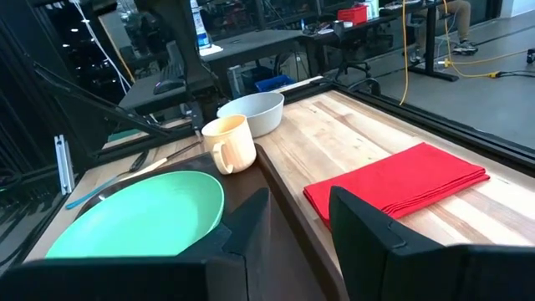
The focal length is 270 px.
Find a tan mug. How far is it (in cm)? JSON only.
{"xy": [229, 142], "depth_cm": 47.5}
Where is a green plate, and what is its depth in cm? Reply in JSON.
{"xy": [159, 214], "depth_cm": 45.5}
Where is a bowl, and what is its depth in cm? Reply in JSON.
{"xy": [259, 105], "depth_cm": 72.3}
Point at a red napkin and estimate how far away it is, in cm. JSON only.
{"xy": [416, 176], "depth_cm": 38.1}
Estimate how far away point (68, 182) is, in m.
0.631
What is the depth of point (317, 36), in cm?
235.7
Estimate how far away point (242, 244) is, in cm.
6.2
